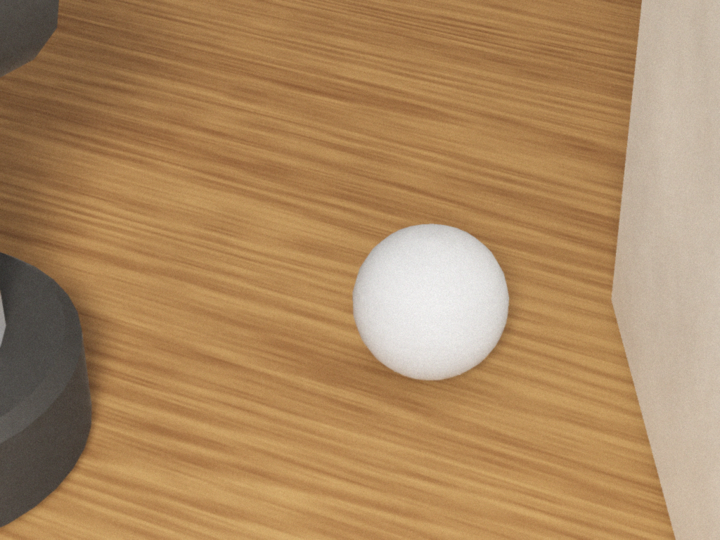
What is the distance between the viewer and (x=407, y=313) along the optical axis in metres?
0.481

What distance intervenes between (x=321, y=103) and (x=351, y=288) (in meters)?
0.105

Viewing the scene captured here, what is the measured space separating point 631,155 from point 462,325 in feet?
0.221

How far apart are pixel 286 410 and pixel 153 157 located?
0.134m

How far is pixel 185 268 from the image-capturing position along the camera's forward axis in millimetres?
550

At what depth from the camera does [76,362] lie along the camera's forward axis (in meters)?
0.468

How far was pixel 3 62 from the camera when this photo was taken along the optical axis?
0.418m

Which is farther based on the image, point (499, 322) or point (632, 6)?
point (632, 6)

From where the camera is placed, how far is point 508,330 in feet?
1.726

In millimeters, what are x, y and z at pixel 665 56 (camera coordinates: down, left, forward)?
(-53, -76, 446)

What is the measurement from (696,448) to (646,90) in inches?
3.91

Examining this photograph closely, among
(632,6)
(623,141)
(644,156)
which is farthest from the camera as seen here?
(632,6)

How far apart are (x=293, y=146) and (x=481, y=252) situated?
5.11 inches

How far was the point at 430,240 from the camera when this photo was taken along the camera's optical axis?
48.8cm

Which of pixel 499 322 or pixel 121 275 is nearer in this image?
pixel 499 322

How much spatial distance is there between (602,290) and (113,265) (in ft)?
0.491

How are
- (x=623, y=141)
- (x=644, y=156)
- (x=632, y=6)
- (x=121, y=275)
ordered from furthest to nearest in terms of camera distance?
1. (x=632, y=6)
2. (x=623, y=141)
3. (x=121, y=275)
4. (x=644, y=156)

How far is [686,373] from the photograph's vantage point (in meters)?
0.436

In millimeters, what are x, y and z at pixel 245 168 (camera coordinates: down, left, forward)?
(-34, 38, 593)

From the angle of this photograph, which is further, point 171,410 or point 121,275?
point 121,275

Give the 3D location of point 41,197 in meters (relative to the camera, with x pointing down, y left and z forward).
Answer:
(-0.023, 0.103, 0.580)

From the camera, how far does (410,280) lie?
0.482 meters

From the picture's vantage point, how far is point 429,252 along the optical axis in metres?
0.485
